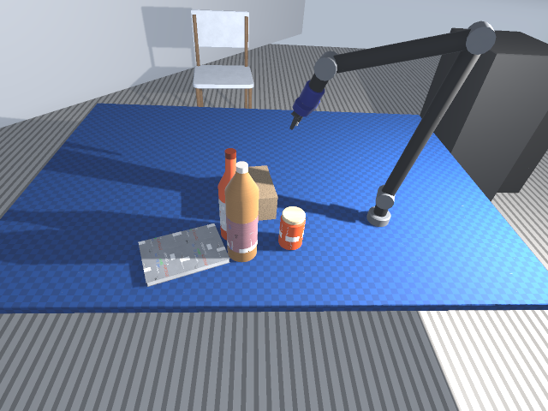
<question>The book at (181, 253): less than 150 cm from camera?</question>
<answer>yep</answer>
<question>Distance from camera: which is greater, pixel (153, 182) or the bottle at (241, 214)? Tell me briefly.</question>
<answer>Pixel (153, 182) is further away.</answer>
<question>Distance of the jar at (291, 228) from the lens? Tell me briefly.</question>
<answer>96.3 cm, roughly.</answer>
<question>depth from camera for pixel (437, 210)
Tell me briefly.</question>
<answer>Roughly 122.0 cm from the viewpoint.</answer>
